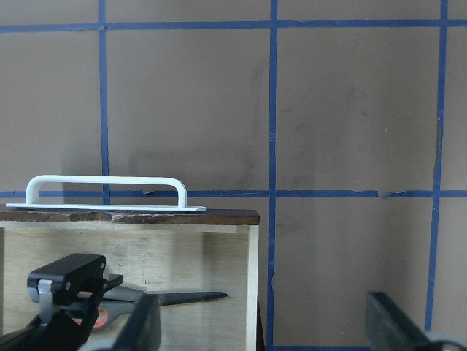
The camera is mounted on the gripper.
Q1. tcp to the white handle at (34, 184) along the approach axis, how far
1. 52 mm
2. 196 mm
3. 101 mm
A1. 2

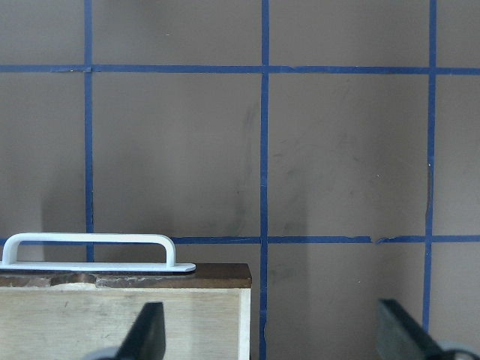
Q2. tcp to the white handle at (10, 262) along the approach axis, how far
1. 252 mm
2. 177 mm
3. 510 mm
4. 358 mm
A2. 2

